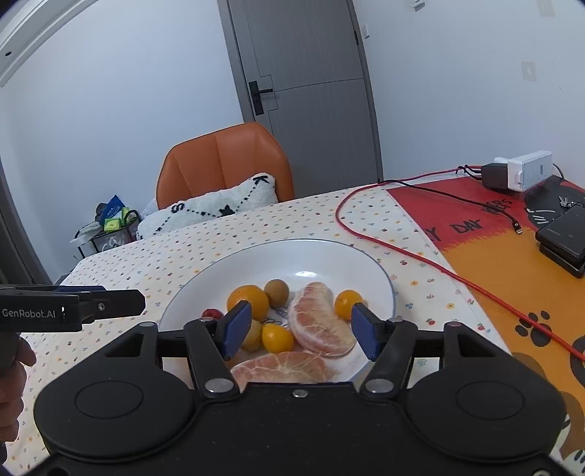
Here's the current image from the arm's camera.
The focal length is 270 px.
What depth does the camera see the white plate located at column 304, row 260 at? Roughly 297 millimeters.
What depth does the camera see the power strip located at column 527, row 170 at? Roughly 331 millimeters.
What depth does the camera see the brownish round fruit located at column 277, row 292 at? Roughly 257 millimeters.
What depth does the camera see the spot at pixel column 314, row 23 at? Roughly 1399 millimeters.
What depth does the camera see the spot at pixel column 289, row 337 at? Roughly 207 millimeters.
